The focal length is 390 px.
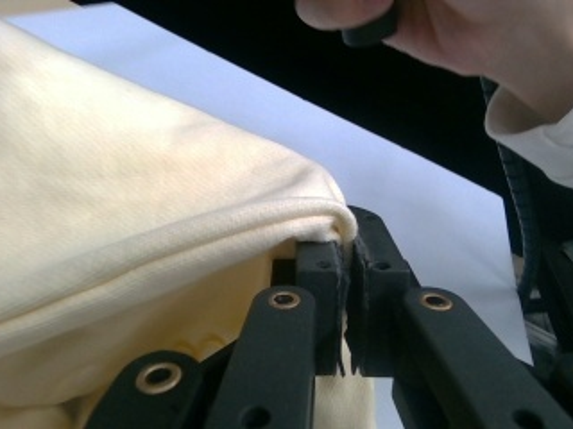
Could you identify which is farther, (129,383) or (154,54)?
(154,54)

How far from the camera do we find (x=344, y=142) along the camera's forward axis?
396 mm

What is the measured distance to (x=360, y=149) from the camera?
39.7 centimetres

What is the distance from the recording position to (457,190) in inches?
15.88

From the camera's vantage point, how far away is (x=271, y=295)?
7.4 centimetres

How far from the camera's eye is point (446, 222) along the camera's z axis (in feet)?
1.138

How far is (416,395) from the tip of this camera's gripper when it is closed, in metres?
0.051

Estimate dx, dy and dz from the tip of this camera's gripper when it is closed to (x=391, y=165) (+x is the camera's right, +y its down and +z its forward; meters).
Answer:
(0.093, -0.057, 0.281)

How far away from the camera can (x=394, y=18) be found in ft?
0.495

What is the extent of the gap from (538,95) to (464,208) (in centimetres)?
23.3

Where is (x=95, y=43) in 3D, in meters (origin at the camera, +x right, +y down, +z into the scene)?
(-0.180, -0.162, 0.369)

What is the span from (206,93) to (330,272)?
12.94 inches

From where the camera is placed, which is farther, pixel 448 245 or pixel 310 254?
pixel 448 245

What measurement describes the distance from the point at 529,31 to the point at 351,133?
0.906 feet

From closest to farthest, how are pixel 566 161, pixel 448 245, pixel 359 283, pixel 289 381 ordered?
pixel 289 381, pixel 359 283, pixel 566 161, pixel 448 245

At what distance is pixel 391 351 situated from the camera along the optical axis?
81 millimetres

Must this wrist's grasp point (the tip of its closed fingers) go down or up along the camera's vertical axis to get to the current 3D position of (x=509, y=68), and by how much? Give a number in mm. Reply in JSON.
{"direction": "up", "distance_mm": 66}

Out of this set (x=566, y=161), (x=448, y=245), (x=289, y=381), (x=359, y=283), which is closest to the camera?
(x=289, y=381)

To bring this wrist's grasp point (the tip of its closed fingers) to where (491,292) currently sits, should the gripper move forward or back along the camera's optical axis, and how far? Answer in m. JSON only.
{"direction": "forward", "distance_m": 0.181}

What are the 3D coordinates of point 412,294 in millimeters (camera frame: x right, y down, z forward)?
(24, 15, 74)

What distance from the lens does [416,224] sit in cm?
32.8

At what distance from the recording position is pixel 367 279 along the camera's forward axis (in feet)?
0.258

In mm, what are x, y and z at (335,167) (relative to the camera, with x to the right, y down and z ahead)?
(45, -43, 351)

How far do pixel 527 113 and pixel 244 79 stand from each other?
314mm

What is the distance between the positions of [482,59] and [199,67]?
1.054 feet

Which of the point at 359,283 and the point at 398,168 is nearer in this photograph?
the point at 359,283
